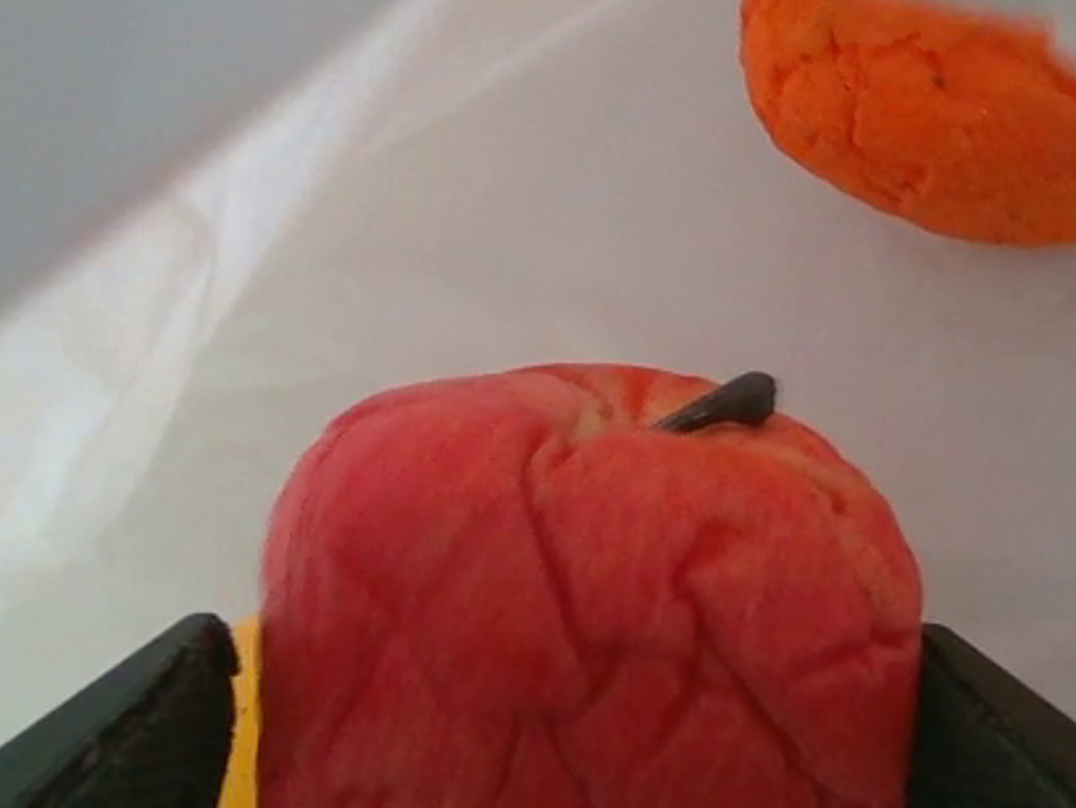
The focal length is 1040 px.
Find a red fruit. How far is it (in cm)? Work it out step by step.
Location: (590, 659)
Edges: (261, 664), (916, 664)
Apparent span = 916 − 261 = 655 px
True span ≈ 5.4 cm
Depth = focal length × true span ÷ apparent span = 1040 × 5.4 ÷ 655 = 8.6 cm
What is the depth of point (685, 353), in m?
0.179
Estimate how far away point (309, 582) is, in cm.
8.2
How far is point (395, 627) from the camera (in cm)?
8.0
